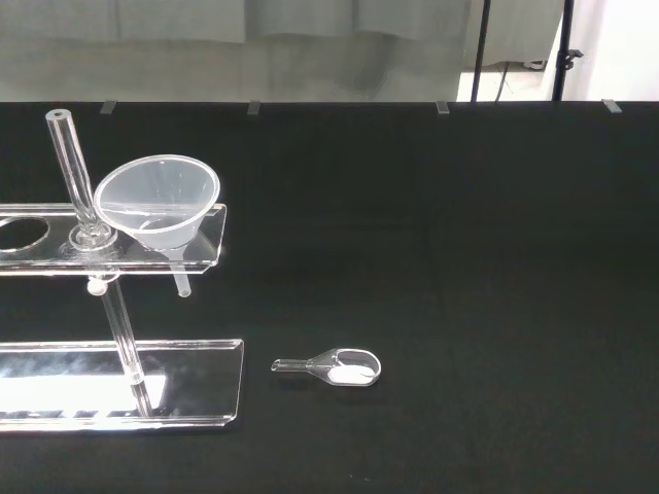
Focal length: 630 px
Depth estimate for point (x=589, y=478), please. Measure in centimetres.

It's about 54 cm away.

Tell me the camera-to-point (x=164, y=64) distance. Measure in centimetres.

Roughly 122 cm from the viewpoint.

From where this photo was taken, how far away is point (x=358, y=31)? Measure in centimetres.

Point (x=358, y=31) sits about 120 cm away.

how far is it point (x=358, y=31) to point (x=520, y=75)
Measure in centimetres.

They're about 112 cm apart.

